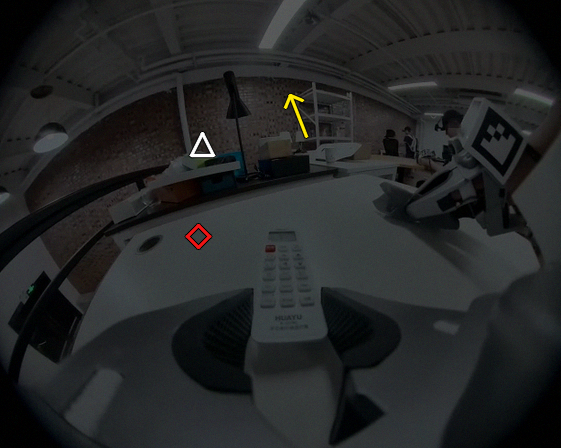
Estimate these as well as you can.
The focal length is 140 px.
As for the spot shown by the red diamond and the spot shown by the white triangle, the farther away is the spot shown by the white triangle.
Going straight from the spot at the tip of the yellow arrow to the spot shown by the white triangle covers 1.92m.
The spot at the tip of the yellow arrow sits 2.09m from the camera.
